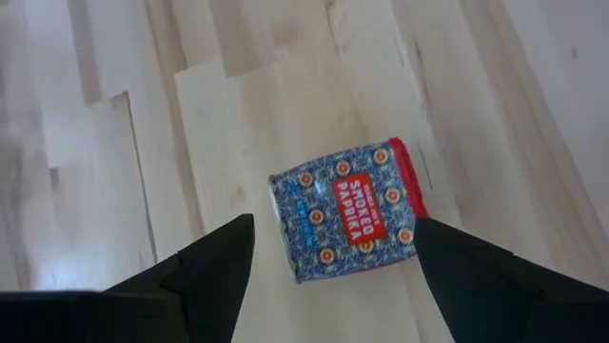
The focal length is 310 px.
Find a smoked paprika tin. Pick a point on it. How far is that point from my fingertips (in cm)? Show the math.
Where the fingertips would meet: at (335, 228), depth ≈ 11.0 cm
Smoked paprika tin: at (347, 198), depth ≈ 17.5 cm
Ahead = object depth − fingertip depth = 17.5 − 11.0 = 6.5 cm
Right of the fingertips ≈ 1.3 cm
Down from the fingertips ≈ -0.5 cm
Straight-line distance = √(ahead² + right² + down²) = √(6.5² + 1.3² + (-0.5)²) = 6.6 cm
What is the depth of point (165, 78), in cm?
25.2
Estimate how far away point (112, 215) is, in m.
0.249
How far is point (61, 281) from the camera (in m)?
0.251
